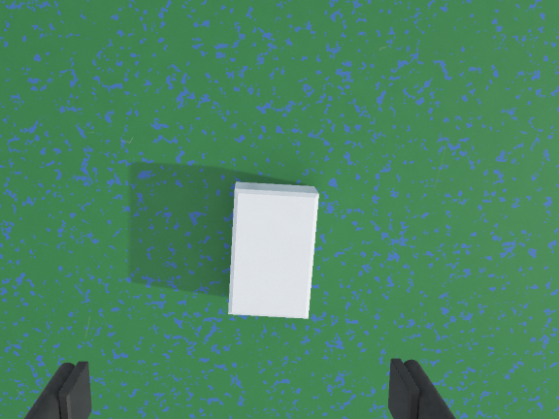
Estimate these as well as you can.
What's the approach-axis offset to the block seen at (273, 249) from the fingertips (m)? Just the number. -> 0.088
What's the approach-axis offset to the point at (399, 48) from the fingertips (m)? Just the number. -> 0.106
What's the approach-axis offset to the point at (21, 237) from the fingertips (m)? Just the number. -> 0.109
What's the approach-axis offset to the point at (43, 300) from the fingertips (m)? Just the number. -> 0.109
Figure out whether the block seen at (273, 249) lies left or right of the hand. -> right
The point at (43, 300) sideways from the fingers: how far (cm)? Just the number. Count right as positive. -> -8.3
